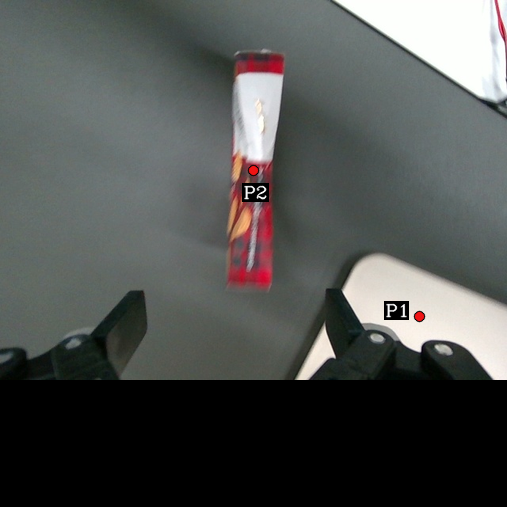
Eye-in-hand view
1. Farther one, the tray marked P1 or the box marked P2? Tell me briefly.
The tray is further away.
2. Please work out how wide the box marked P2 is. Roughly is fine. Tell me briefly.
It measures about 38 mm.
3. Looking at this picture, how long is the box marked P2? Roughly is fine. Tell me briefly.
It's about 214 mm long.
